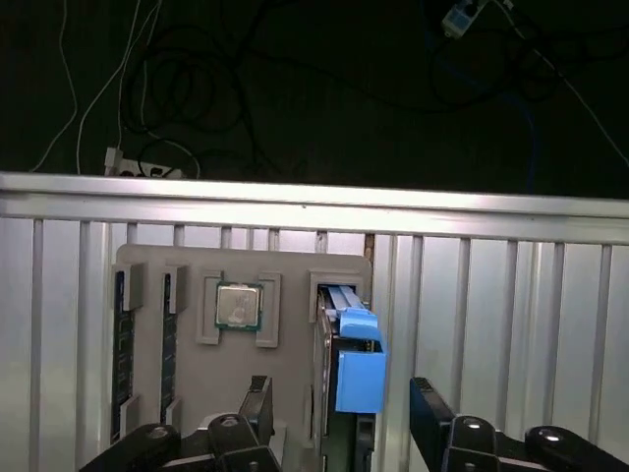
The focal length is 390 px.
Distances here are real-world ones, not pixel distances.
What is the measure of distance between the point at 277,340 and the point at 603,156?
1283 mm

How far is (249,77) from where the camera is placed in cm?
114.8

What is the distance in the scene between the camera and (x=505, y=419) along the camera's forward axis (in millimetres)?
329

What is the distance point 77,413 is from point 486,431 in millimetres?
351

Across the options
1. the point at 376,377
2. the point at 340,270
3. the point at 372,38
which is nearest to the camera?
the point at 376,377

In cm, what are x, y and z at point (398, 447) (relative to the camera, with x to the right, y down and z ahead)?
(7.2, 17.7, 33.0)

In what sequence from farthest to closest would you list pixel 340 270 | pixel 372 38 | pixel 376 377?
pixel 372 38 > pixel 340 270 > pixel 376 377

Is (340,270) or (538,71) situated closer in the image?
(340,270)

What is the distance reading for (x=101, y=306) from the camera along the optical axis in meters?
0.33

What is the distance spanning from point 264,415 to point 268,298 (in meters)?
0.19

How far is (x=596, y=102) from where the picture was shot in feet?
3.77

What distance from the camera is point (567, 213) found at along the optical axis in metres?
0.32

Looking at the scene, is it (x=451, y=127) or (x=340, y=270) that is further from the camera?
(x=451, y=127)

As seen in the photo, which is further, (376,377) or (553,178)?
(553,178)

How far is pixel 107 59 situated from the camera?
115.9 centimetres

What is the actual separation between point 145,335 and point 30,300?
0.345 feet

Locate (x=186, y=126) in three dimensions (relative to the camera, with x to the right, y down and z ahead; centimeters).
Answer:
(-38.3, -34.3, 115.7)

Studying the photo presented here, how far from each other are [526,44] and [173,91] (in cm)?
105.7

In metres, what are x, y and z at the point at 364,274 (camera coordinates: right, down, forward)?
(0.040, 0.027, 0.318)

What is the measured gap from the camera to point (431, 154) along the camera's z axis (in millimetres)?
1157

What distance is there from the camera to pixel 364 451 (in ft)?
0.56

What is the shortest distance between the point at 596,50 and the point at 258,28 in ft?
3.28

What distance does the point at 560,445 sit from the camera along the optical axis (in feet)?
0.31
